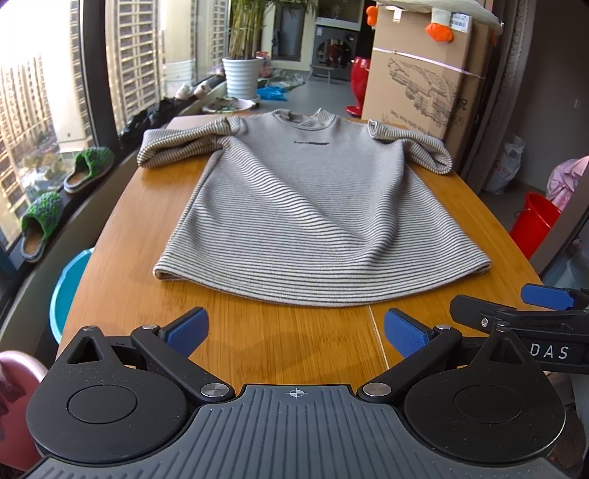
- farther object (the spot at (223, 81) | the spot at (369, 185)): the spot at (223, 81)
- nearest to cam (the spot at (250, 38)|the spot at (258, 263)): the spot at (258, 263)
- depth difference (the spot at (210, 165) farther than the spot at (107, 269)): 0.121 meters
- range the spot at (223, 81) to the spot at (369, 185): 2.267 meters
- the spot at (313, 295) z-depth: 0.220 meters
